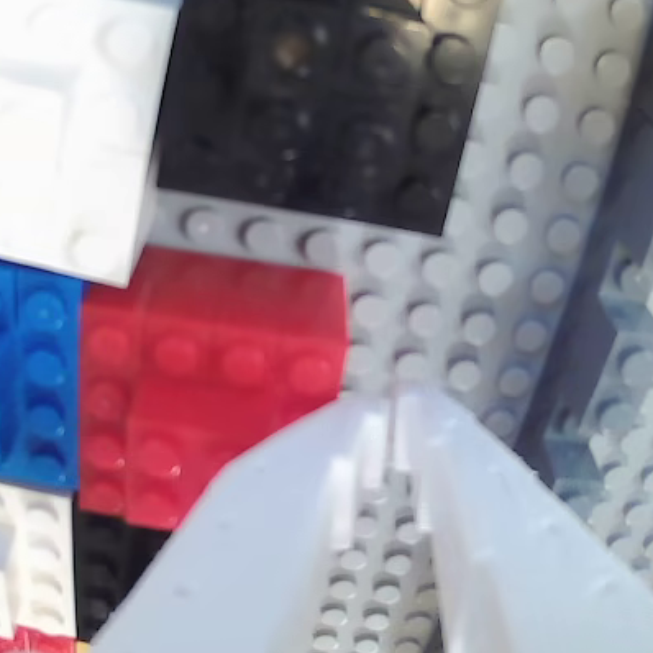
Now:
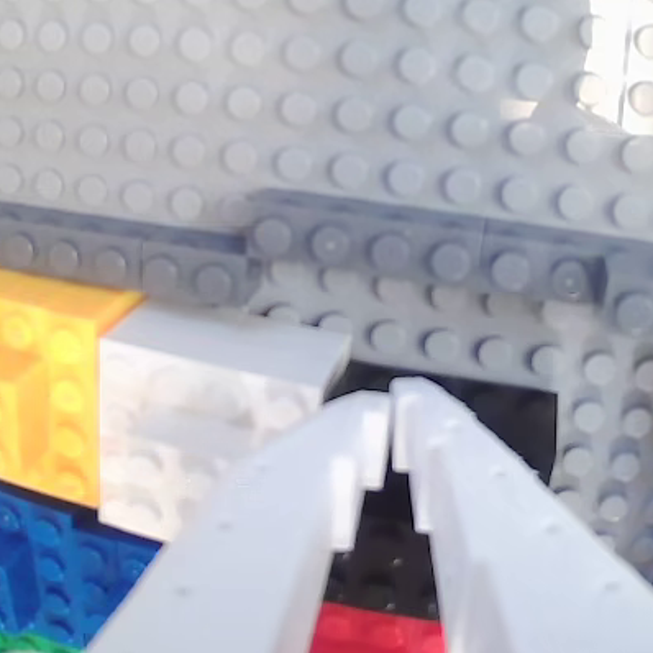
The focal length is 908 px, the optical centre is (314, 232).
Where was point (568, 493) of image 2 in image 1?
[454, 198]
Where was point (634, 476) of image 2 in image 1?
[534, 182]
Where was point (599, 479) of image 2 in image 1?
[491, 184]
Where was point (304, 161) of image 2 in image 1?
out of view
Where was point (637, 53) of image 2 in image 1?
out of view
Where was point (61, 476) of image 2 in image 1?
out of view
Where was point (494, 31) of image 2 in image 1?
out of view
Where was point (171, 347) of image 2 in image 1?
out of view
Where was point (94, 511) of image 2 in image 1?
out of view
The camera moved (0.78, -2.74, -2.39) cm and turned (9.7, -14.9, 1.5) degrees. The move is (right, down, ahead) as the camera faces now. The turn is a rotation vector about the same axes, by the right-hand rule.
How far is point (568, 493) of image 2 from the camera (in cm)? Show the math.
Match in image 1: (454, 198)
Lens distortion: too large to triangulate
Depth: about 13.2 cm
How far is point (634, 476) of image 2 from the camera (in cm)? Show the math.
Match in image 1: (534, 182)
Lens distortion: too large to triangulate
Depth: about 12.9 cm
